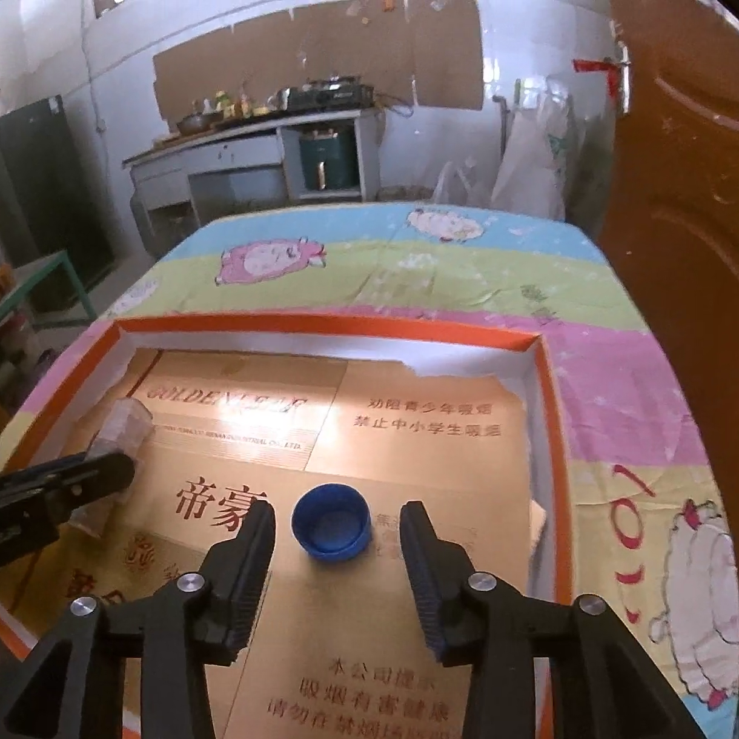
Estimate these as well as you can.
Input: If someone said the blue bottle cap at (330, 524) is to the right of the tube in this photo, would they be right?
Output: yes
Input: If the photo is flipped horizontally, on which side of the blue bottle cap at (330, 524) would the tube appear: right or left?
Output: right
